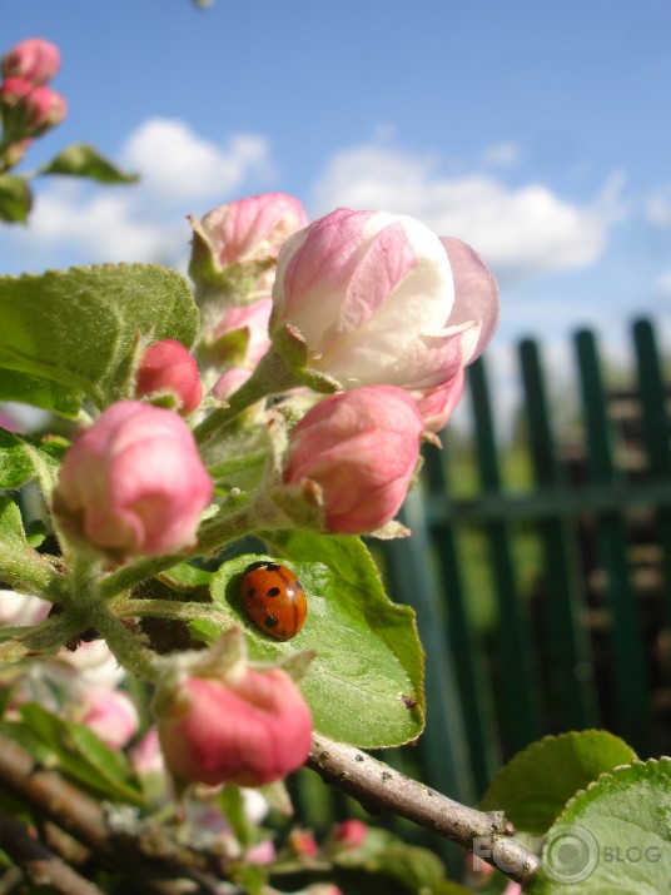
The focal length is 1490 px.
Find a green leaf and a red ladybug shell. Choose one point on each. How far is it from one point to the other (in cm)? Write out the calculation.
Green leaf: at (342, 641), depth: about 14.3 cm
Red ladybug shell: at (274, 600), depth: about 13.4 cm
Offset in the image plane: about 0.8 cm
Depth offset = 14.3 - 13.4 = 0.9 cm
Straight-line distance = sqrt(offset in the image plane^2 + depth offset^2) = sqrt(0.8^2 + 0.9^2) = 1.2 cm
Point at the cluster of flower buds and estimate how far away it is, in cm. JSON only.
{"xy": [318, 434], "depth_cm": 12.0}
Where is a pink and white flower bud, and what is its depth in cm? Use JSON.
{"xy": [373, 301], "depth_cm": 12.7}
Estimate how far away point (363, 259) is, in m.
0.126
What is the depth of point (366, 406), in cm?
11.9
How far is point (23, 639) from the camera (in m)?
0.126
